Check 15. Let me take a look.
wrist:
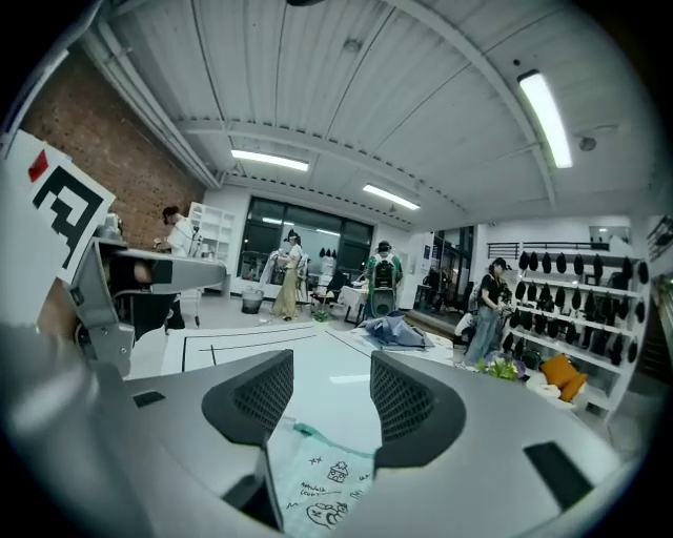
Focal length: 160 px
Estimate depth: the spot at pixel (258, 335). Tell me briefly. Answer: That's 0.5 m.
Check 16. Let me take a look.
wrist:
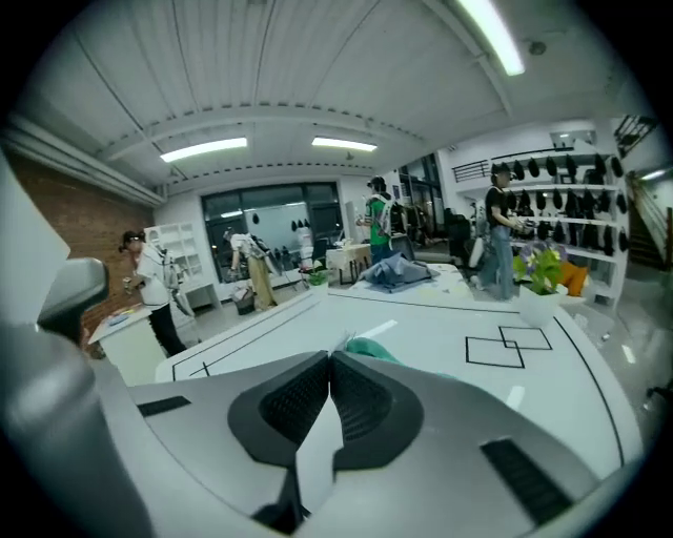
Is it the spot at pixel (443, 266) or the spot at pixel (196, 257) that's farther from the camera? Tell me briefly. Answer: the spot at pixel (196, 257)
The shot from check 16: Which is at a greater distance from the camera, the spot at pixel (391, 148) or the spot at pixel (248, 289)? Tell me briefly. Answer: That's the spot at pixel (391, 148).
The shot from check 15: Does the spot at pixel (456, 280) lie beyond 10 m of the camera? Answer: nope
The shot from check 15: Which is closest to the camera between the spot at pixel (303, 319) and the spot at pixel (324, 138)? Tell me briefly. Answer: The spot at pixel (324, 138) is in front.
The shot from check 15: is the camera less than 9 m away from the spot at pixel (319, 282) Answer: yep
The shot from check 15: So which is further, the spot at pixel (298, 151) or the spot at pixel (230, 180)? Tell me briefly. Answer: The spot at pixel (230, 180), it's more distant.
